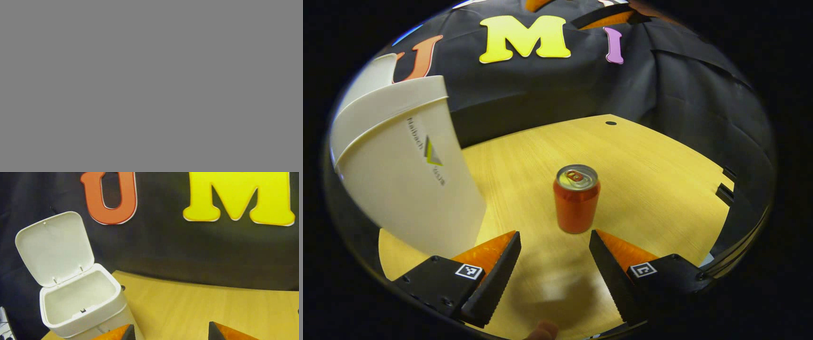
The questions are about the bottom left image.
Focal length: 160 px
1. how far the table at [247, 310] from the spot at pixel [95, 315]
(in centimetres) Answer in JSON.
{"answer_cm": 52.9}
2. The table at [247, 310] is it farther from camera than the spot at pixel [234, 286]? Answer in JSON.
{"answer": false}
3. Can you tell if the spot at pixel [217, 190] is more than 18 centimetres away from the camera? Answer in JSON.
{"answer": true}
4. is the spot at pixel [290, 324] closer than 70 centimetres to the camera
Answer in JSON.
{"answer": true}
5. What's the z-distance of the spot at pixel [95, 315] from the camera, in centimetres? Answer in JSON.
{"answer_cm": 26.3}
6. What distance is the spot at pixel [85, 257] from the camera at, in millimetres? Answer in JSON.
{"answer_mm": 418}
